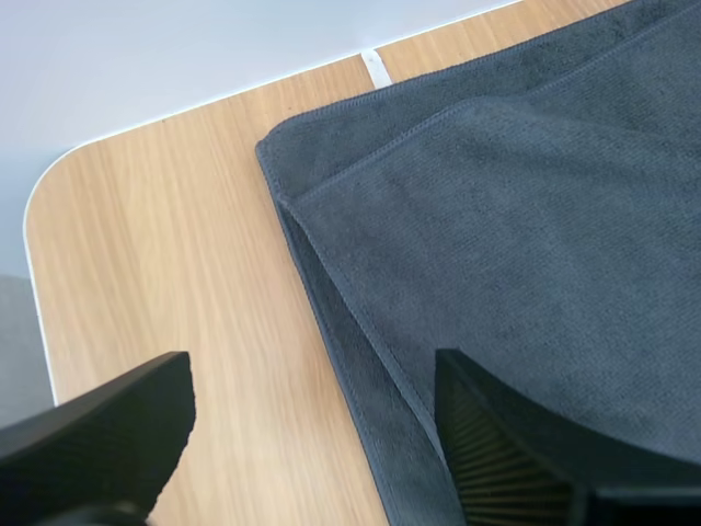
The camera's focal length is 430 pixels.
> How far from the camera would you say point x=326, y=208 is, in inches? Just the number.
9.1
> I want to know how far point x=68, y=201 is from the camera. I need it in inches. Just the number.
9.7
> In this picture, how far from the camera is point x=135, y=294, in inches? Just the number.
9.1
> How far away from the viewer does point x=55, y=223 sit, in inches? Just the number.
9.6
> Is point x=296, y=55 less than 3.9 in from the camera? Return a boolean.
False
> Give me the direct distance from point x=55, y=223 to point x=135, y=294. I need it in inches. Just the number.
2.7
